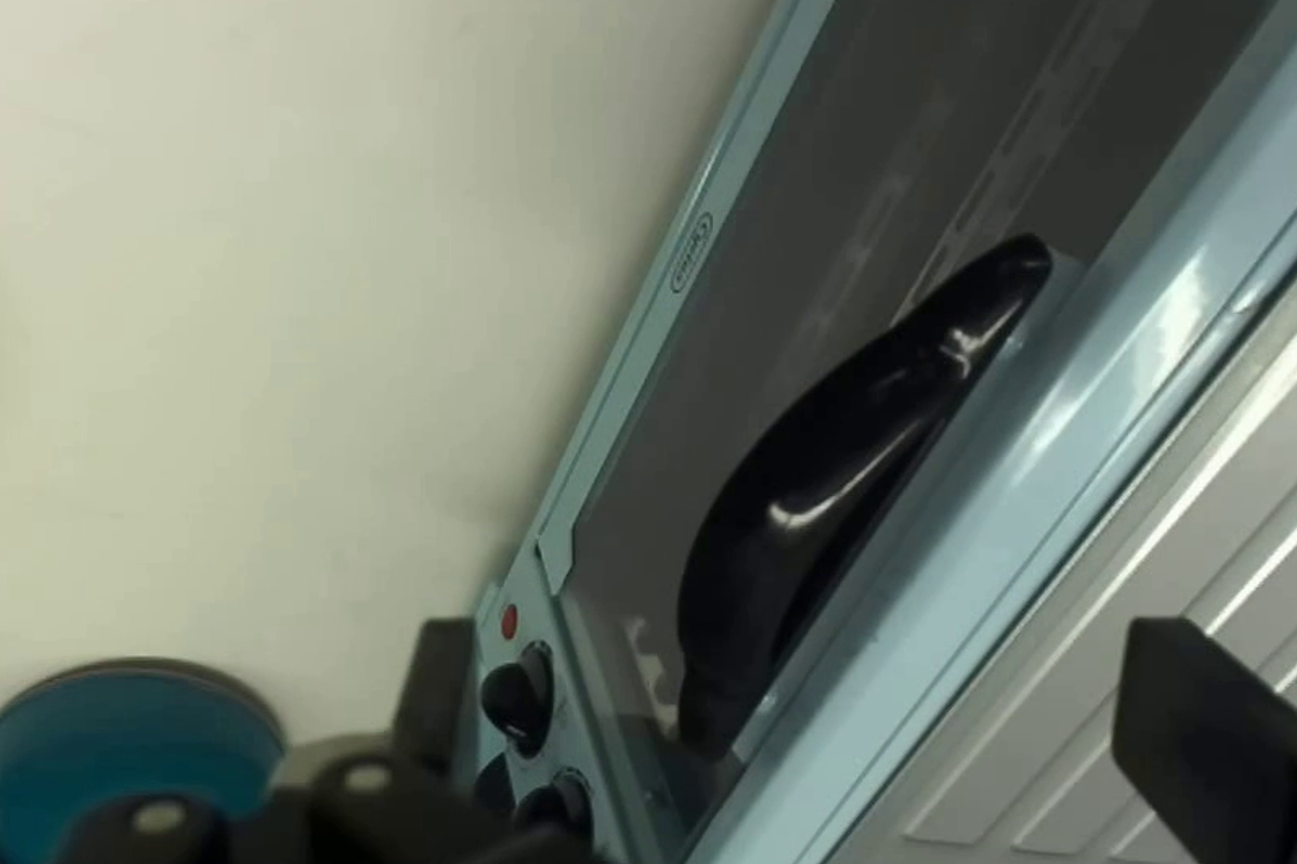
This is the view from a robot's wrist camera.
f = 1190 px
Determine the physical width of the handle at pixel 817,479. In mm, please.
28 mm
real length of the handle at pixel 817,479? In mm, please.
110 mm
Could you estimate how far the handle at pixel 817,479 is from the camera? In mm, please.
236 mm
